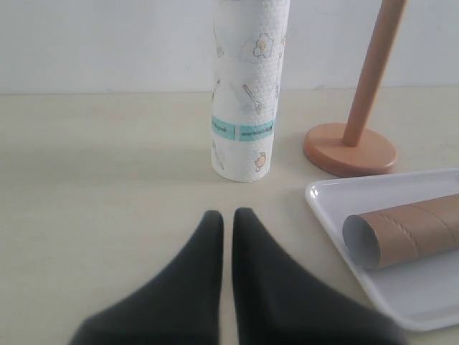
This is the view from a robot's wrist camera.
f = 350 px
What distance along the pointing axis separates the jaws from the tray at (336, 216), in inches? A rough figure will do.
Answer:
10
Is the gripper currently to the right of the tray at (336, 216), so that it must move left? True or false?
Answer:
false
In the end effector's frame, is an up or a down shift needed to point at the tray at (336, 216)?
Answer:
down
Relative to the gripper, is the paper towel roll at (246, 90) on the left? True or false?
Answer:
false
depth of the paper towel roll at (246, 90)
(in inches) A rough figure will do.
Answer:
15
